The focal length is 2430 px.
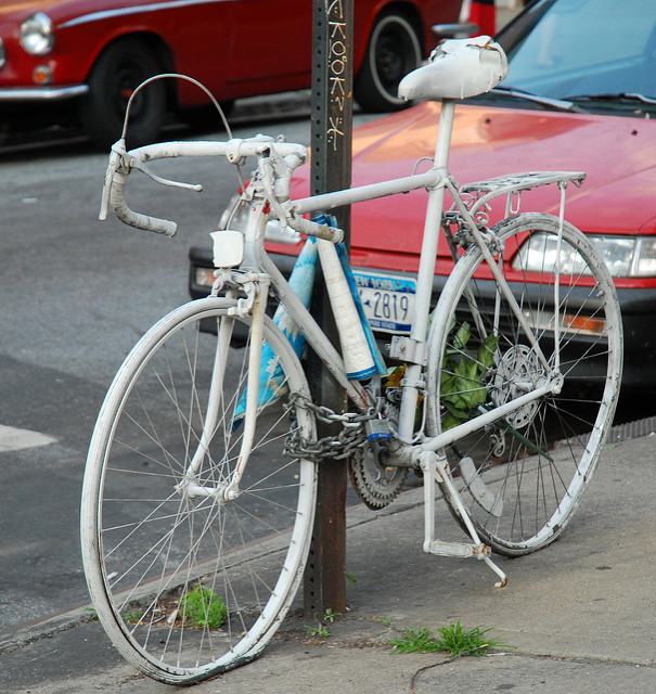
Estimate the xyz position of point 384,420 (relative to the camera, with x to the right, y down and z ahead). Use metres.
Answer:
(0.15, 0.19, 6.36)

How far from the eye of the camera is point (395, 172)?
32.1ft

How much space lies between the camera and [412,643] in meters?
6.07

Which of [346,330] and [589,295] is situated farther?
[589,295]

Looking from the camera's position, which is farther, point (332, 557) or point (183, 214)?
point (183, 214)

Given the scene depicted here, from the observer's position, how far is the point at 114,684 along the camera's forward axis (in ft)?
19.6

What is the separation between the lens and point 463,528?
6.73 meters

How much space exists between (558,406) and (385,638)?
4.35 m

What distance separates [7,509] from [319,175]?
295 cm

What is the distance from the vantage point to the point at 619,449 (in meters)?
9.21

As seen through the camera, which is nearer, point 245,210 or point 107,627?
point 107,627

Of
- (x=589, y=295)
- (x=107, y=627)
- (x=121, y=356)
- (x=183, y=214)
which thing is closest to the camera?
(x=107, y=627)

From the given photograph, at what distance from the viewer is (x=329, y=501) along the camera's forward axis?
6.43m

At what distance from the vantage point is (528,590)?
679cm

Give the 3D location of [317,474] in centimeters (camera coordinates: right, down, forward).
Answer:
(-3, 33, 628)

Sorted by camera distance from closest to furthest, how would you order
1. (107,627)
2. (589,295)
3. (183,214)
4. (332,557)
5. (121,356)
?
(107,627), (332,557), (589,295), (121,356), (183,214)

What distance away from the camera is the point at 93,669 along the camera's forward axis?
6207mm

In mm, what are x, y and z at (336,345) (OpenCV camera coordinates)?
(23, -4, 6324)

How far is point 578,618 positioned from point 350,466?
0.71m

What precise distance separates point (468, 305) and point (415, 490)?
1.88 meters

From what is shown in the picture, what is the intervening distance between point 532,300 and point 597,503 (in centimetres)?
82

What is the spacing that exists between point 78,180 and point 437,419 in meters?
13.7

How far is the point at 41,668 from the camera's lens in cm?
628
